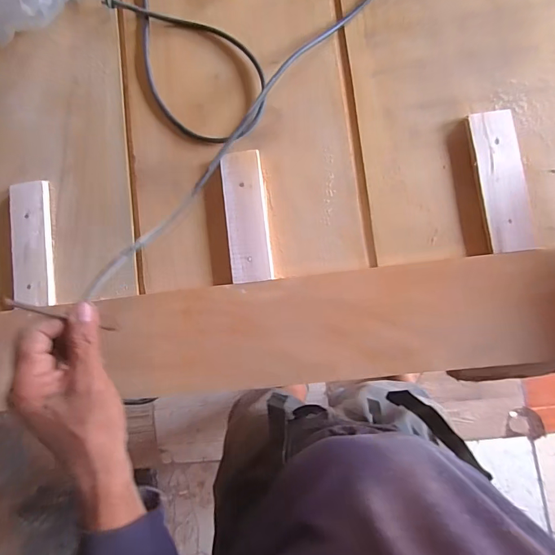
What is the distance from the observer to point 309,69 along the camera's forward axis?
0.451 m

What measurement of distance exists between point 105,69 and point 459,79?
42.3 cm

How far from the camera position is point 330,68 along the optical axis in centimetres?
44.9

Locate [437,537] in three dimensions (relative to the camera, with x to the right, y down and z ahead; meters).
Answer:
(0.104, 0.170, 0.280)

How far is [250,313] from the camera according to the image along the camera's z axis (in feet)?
1.429

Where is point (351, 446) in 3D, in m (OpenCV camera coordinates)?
(0.068, 0.158, 0.389)

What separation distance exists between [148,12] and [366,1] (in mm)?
266

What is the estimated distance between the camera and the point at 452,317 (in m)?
0.425

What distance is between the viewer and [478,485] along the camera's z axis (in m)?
0.351

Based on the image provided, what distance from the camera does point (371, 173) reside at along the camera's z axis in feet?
1.454

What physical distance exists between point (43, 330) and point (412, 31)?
1.612ft

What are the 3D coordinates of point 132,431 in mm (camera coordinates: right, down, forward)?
(-487, 507, 1316)

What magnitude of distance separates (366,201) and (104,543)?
1.294 ft

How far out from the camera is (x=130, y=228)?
46.0cm

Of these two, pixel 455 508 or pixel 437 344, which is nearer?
pixel 455 508

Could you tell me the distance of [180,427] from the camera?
4.468ft

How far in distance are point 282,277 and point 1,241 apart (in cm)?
34.1

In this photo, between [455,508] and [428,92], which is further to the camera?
[428,92]

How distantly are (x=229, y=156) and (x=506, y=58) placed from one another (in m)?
0.325

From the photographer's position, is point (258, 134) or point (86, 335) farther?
point (258, 134)

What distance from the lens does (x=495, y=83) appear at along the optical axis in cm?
43.6
